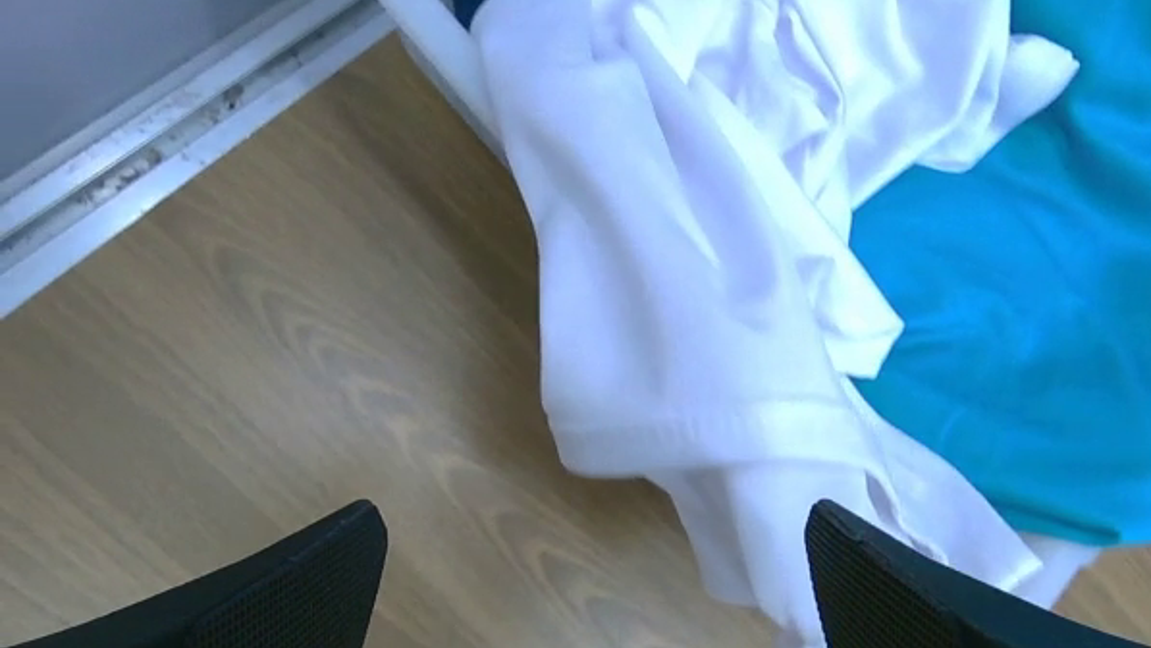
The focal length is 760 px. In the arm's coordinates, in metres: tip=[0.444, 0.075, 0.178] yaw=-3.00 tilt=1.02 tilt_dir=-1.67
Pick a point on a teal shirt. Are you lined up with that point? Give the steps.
Teal shirt: pixel (1055, 276)
Going straight down, the gripper lands at: (460, 511)
Error right in the image ~ 0.229 m
Error up in the image ~ 0.096 m
Image right, in the arm's axes = (cos(yaw), sin(yaw)) = (cos(-3.00), sin(-3.00)) = (-0.990, -0.141)
Image up, in the arm's axes = (-sin(yaw), cos(yaw)) = (0.141, -0.990)
Move = error right * image right + error up * image up = 0.229 * (-0.990, -0.141) + 0.096 * (0.141, -0.990) = (-0.213, -0.127) m
Target = tip + move = (0.444, 0.075) + (-0.213, -0.127) = (0.231, -0.052) m
Distance to move = sqrt((-0.213)**2 + (-0.127)**2) = 0.248 m
Lined up (within 0.02 m)? 0.248 >= 0.02, so no
